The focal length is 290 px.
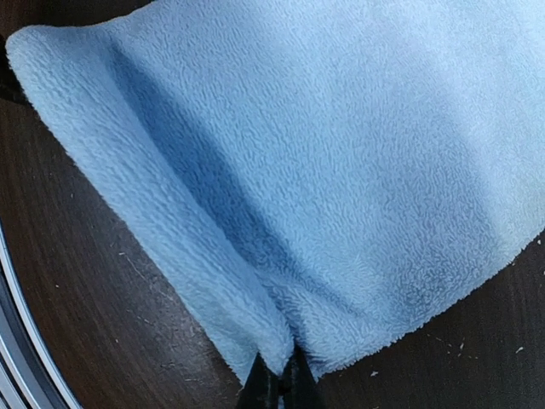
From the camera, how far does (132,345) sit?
0.108 metres

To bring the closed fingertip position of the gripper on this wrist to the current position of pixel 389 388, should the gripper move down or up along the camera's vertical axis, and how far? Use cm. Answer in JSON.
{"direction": "down", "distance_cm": 3.5}

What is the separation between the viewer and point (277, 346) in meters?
0.081

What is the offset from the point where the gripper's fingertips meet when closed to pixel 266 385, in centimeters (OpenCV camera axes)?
(-0.4, -0.6, -2.6)

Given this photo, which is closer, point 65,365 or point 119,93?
point 119,93

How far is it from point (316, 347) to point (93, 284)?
0.323ft

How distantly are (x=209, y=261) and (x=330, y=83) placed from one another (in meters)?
0.079

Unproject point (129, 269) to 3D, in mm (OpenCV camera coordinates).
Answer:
(-62, 28, 109)

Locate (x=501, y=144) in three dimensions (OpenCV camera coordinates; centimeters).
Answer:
(10.5, -2.7, 10.5)

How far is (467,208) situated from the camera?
10.4 cm

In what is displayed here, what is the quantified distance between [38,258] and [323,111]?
0.148 metres

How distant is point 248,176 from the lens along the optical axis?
0.104 meters

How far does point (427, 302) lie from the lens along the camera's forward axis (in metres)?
0.104

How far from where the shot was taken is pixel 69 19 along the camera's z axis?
10.8 centimetres

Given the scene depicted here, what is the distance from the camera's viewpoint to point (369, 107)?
0.342 feet

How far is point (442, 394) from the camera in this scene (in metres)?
0.113

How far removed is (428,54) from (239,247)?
11.5 cm

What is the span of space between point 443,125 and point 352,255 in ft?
0.219

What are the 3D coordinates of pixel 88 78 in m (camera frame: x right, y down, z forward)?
(-0.065, -0.043, 0.079)

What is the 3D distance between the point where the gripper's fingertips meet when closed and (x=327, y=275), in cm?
3.4

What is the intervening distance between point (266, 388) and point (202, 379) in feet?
0.200

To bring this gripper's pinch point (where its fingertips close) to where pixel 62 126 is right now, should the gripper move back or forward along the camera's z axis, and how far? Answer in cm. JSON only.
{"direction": "back", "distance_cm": 2.0}

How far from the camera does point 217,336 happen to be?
0.328 feet
